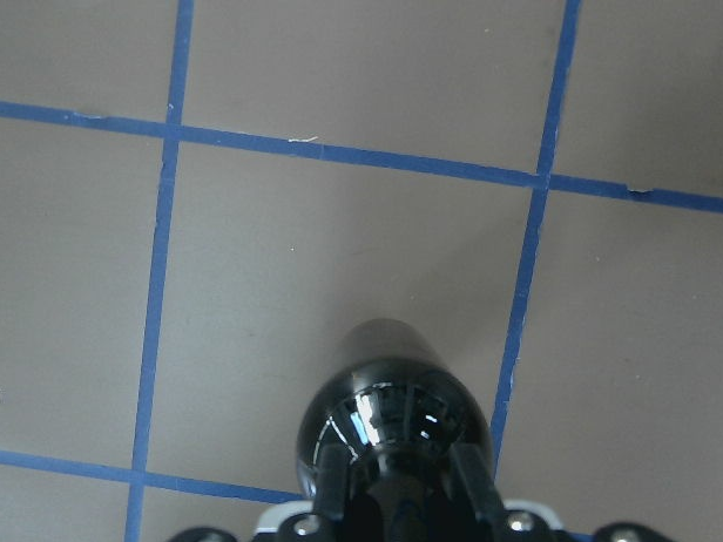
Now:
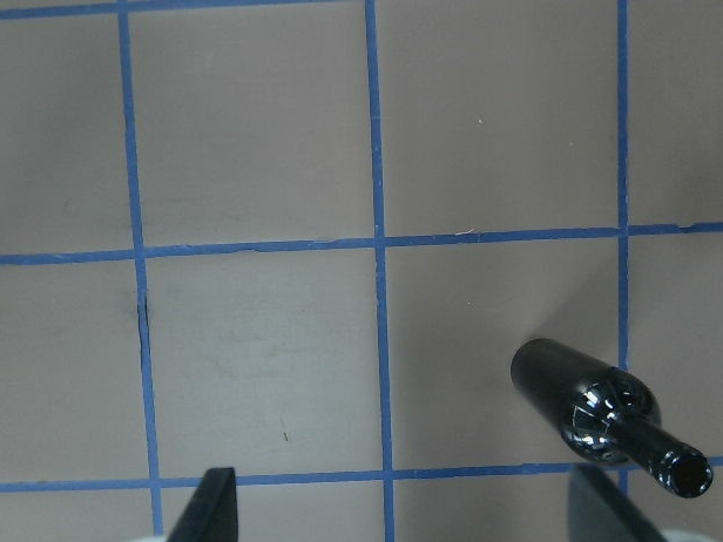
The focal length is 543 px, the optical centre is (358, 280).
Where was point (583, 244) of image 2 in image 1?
[478, 190]
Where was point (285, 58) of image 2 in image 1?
out of view
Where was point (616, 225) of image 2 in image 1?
[533, 171]
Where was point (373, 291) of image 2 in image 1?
[153, 204]
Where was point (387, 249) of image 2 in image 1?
[182, 144]
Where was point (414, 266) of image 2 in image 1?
[219, 178]
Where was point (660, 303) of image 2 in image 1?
[576, 300]
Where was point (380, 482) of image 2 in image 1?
[126, 485]
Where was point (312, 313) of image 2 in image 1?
[58, 222]
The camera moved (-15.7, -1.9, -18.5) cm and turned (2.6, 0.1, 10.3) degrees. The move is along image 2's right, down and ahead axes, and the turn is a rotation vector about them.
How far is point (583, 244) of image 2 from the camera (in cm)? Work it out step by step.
Same point in image 1: (478, 190)
Lens distortion: small
With the camera's turn undone = (478, 190) rotated by (-2.6, -0.1, -10.3) degrees = (460, 195)
Disparity in x = 460 - 583 = -123 px
Pixels from centre = 460 - 358 = 102 px
Depth = (focal length × move right - pixels from centre × move ahead) / disparity = (543 × (-15.7) - 102 × (-18.5)) / (-123) = (-8525.1 - (-1887)) / (-123) = -6638.1 / (-123) = 54.0 cm
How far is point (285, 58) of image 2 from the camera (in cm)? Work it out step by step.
Same point in image 1: out of view, so can't triangulate
Depth ≈ 52.9 cm
